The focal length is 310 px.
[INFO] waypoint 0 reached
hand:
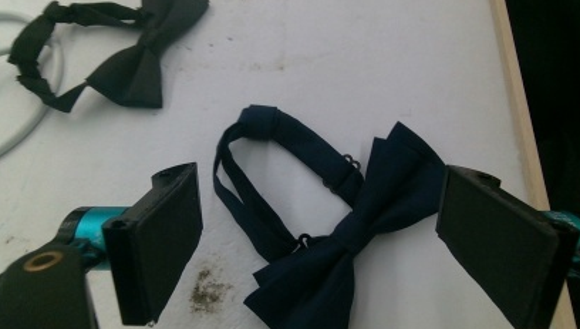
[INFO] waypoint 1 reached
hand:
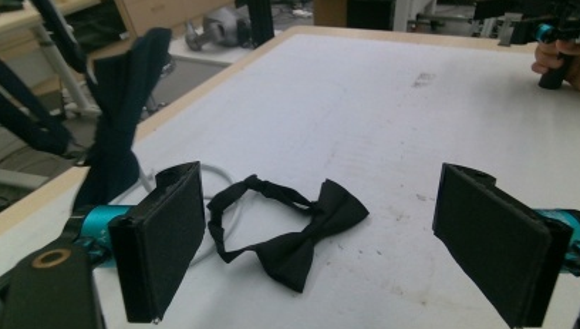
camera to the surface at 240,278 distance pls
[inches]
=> About 9.3 inches
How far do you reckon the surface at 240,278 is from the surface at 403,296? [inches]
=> About 4.7 inches
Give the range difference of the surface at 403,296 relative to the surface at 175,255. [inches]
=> About 5.4 inches
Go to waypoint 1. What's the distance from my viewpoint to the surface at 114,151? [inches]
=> About 6.7 inches
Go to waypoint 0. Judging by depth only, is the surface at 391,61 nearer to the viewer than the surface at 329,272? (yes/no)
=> No
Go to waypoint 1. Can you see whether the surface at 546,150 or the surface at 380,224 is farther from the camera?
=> The surface at 546,150
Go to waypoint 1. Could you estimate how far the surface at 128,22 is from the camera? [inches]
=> About 97.0 inches
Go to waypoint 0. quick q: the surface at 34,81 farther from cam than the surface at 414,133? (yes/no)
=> Yes
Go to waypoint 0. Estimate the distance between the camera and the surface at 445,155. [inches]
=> About 7.0 inches
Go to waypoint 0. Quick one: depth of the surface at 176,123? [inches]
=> About 7.9 inches
